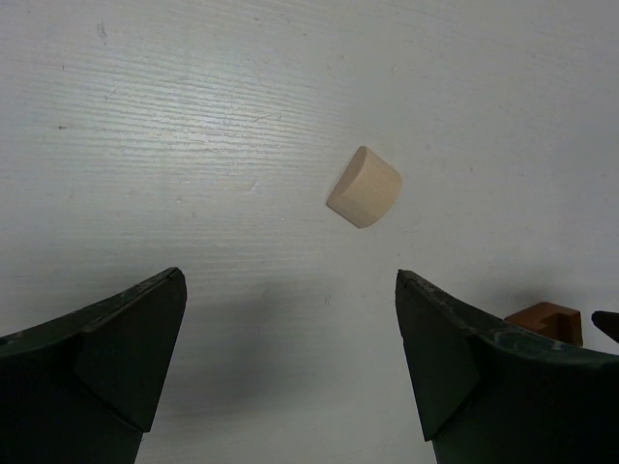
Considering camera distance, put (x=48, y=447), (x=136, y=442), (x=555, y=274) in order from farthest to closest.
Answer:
(x=555, y=274) → (x=136, y=442) → (x=48, y=447)

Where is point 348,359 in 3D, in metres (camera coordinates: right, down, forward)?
(0.031, 0.082, 0.251)

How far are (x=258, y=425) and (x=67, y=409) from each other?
18.0 cm

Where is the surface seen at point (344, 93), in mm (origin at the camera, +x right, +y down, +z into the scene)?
(26, -87, 232)

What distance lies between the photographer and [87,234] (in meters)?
0.193

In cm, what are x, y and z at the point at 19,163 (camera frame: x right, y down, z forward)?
(-13.6, -3.5, 18.0)

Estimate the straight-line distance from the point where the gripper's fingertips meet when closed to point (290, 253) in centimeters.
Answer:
8.1

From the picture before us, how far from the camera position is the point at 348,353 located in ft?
0.823

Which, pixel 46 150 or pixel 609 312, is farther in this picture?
pixel 609 312

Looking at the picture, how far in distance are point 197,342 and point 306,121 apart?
0.144 meters

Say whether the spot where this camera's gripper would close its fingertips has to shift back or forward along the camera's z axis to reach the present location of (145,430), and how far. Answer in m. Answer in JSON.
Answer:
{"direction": "back", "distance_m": 0.035}

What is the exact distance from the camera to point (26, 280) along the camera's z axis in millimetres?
186

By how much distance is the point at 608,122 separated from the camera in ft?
1.029

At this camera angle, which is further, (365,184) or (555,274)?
(555,274)

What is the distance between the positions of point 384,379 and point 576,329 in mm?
152

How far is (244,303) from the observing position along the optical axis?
0.224 m

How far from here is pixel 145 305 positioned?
11.2cm

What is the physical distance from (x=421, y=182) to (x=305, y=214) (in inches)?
3.39

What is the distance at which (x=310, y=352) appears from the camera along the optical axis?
24.2 cm

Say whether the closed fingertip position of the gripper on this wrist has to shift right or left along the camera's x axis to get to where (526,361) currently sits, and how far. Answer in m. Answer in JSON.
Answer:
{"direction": "right", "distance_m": 0.042}

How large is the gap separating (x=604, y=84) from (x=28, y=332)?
40.7cm

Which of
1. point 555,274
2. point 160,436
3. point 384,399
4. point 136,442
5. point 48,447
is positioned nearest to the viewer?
point 48,447

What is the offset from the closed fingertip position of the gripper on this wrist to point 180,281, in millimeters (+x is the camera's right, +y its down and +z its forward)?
(-41, 1, -4)

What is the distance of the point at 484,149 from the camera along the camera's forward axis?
0.272m

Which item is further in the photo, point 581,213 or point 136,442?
point 581,213

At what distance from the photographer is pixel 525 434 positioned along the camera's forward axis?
0.065 meters
